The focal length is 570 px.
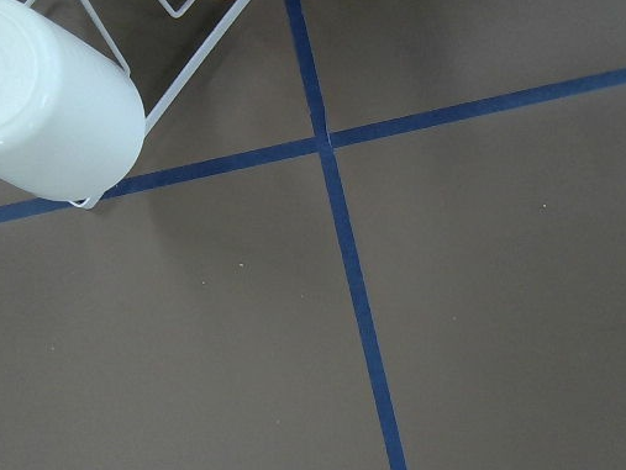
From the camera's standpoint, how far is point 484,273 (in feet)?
1.174

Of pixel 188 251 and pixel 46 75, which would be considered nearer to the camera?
pixel 46 75

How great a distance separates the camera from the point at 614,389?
1.170 feet

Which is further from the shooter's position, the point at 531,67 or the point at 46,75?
the point at 531,67

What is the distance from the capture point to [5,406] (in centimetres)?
34.7

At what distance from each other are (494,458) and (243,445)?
0.154 meters

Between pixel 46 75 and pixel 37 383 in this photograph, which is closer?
pixel 46 75

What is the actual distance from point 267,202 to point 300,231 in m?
0.027

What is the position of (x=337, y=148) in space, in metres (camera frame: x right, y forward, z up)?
(0.015, 0.359, 0.054)

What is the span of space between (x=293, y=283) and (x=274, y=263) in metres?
0.017

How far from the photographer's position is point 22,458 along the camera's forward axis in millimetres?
346

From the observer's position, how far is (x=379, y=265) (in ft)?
1.170

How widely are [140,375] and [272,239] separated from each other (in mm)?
117

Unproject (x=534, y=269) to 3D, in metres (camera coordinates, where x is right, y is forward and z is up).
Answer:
(0.137, 0.359, -0.022)

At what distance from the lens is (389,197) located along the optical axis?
359 millimetres

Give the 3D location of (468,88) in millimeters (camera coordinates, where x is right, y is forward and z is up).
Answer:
(97, 363, 92)

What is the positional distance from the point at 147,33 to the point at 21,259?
0.526ft

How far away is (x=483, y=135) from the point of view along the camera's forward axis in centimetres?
36.2

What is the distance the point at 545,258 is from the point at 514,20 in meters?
0.150

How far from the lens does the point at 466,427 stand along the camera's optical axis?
35.3cm

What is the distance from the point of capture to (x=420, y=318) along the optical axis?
0.356m
